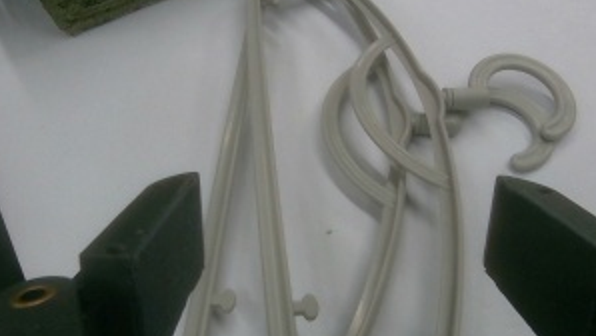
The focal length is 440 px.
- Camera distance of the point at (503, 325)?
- Looks like 18.7 cm.
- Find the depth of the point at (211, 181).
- That's 24.3 cm.
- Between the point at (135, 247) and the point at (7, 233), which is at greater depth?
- the point at (7, 233)
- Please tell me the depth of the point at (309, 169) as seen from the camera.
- Depth: 24.5 cm.
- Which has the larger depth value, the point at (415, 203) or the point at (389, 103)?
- The point at (389, 103), I'd say.
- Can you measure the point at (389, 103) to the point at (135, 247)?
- Best guess: 21.7 cm.
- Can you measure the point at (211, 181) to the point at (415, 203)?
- They're about 11.2 cm apart.
